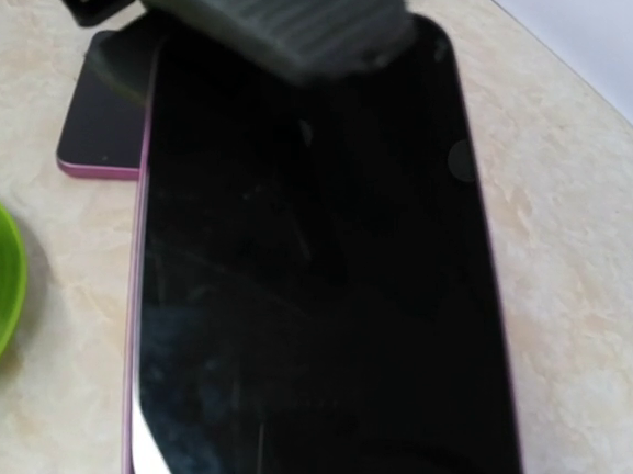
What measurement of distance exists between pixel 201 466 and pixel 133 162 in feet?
0.775

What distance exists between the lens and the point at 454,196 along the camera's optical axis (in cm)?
11.2

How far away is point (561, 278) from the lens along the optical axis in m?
0.326

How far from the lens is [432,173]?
0.114 metres

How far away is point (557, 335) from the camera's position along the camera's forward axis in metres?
0.297

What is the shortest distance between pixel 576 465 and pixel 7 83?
0.399 meters

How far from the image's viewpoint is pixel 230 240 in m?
0.107

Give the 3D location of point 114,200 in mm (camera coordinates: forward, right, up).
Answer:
(290, -108, 20)

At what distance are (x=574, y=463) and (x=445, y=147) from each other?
0.688 ft

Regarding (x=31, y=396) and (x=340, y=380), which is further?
(x=31, y=396)

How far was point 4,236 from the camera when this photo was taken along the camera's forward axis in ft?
0.791

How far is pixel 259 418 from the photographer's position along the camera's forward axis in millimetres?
93

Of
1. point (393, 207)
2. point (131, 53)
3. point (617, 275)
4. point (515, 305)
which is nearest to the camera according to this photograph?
point (393, 207)

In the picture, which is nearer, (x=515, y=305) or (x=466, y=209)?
(x=466, y=209)

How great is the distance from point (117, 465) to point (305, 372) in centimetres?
15.0

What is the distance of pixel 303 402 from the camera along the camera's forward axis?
94 mm

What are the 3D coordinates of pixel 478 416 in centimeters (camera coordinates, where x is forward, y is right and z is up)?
(9.4, 2.8, -3.2)

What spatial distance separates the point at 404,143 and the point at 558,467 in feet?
0.683

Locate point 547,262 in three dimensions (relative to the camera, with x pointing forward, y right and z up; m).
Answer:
(0.332, 0.144, -0.016)

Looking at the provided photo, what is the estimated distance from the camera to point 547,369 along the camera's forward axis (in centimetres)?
28.1

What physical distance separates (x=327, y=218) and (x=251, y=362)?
32mm

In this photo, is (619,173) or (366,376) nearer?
(366,376)

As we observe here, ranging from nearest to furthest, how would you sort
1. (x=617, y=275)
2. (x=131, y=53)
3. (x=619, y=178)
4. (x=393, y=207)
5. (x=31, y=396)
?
(x=393, y=207) → (x=131, y=53) → (x=31, y=396) → (x=617, y=275) → (x=619, y=178)
